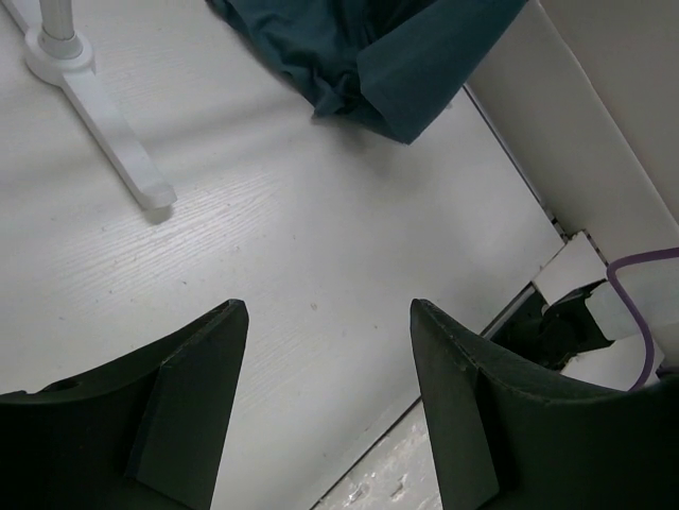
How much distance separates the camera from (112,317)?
376 millimetres

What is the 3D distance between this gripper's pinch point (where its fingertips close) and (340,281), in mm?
346

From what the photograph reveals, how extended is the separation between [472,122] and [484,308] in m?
0.327

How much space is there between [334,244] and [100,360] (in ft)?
0.892

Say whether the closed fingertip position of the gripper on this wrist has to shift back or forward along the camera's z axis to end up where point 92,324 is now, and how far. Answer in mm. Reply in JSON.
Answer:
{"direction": "forward", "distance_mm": 218}

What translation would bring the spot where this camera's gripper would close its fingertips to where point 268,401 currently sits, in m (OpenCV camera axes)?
(-0.068, 0.125, 0.268)

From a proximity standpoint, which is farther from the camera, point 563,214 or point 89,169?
point 563,214

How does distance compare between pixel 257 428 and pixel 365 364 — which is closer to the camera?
pixel 257 428

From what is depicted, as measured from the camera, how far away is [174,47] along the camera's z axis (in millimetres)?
488

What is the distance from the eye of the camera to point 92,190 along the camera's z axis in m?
0.400

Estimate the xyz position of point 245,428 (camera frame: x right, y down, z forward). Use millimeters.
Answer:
(-94, 162, 400)

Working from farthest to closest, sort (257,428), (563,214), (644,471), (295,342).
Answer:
(563,214) > (295,342) > (257,428) > (644,471)

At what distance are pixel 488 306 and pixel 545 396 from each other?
1.845 feet

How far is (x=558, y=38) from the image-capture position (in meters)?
0.636

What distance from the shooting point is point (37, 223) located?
371 mm

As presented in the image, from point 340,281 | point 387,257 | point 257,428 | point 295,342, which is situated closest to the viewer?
point 257,428

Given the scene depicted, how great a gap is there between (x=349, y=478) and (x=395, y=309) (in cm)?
19.7

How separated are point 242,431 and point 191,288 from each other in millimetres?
149

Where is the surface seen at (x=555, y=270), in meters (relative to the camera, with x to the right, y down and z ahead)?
(0.349, 0.015, 0.677)

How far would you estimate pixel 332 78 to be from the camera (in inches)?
22.01

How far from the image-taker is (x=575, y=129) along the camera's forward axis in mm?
677

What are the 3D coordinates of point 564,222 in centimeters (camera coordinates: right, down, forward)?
(40.9, -7.1, 75.9)

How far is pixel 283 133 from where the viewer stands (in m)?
0.523

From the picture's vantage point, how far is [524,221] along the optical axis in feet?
2.262

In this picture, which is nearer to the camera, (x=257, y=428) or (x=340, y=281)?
(x=257, y=428)

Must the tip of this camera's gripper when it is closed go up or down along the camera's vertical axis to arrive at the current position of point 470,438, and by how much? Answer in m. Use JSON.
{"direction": "down", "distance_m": 0.020}
